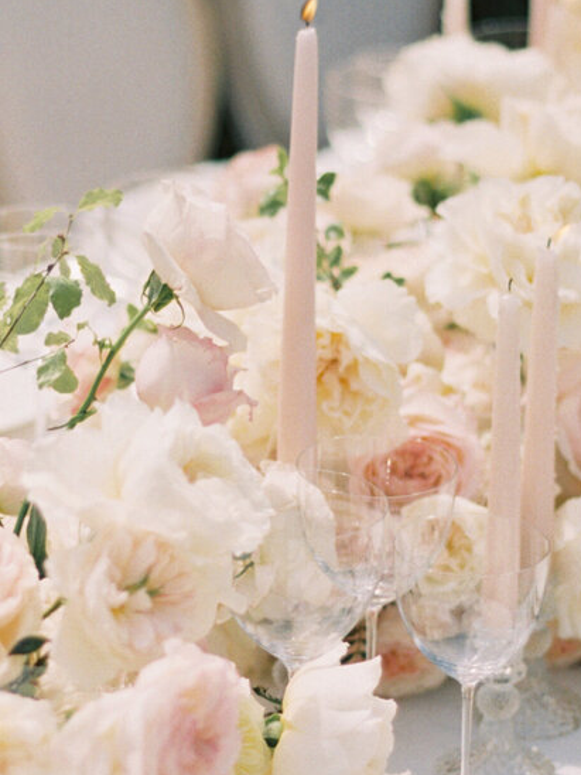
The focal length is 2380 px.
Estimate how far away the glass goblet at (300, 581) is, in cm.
139.2
